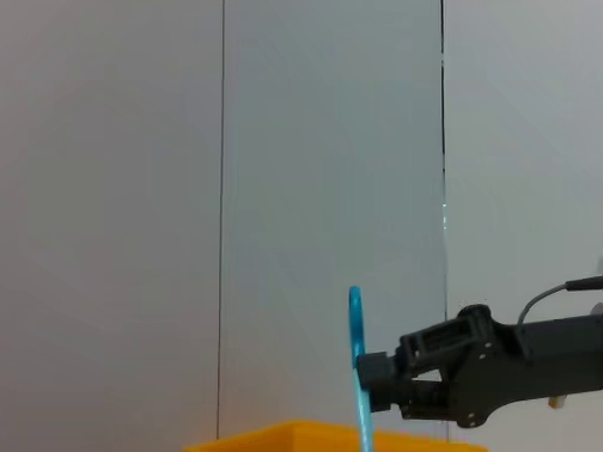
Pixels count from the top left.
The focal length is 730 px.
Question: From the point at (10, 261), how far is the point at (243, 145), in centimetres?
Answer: Best guess: 22.7 centimetres.

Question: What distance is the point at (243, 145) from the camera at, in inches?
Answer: I'd estimate 24.1 inches.

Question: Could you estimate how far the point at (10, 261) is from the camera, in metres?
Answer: Somewhere near 0.445 metres.

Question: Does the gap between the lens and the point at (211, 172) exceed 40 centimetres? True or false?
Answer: true

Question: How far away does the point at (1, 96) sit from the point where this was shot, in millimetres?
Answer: It's 440 millimetres away.

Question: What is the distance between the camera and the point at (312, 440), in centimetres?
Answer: Its depth is about 63.5 centimetres.

